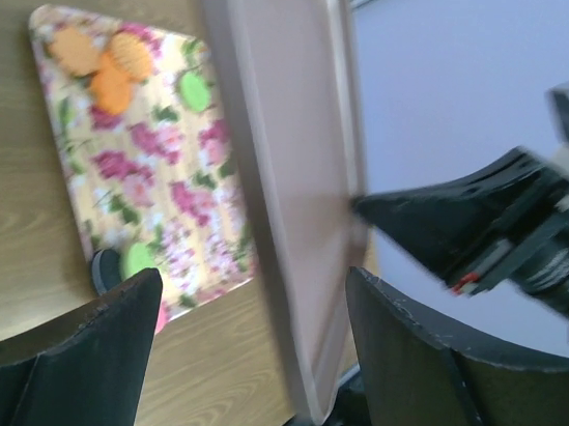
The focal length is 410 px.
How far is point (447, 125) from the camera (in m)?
0.811
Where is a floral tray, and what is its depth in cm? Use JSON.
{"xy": [150, 172], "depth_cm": 41.6}
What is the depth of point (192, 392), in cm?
43.0
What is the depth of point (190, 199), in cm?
45.6
